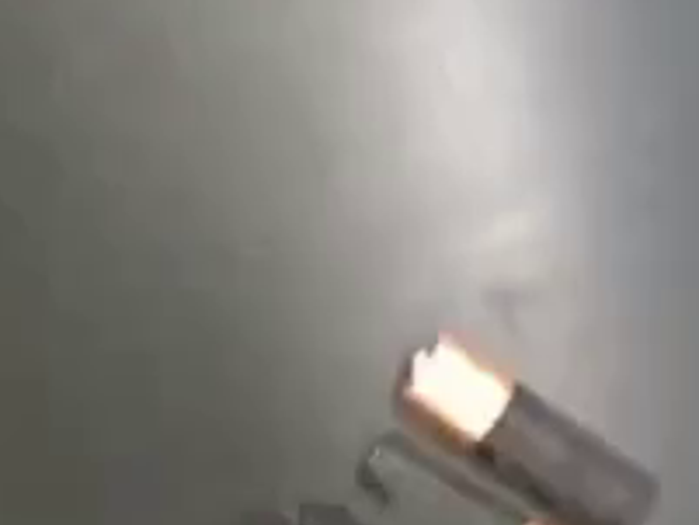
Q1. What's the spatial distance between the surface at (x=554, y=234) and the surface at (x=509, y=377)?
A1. 3.0 cm

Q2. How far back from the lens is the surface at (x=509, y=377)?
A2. 22.8 cm

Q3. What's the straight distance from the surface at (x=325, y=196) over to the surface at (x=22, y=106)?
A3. 6.4 cm

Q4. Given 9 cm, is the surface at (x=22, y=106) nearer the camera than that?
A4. No

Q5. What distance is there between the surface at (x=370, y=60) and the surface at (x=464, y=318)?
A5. 5.5 cm

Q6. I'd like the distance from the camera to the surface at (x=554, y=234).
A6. 23.4 cm

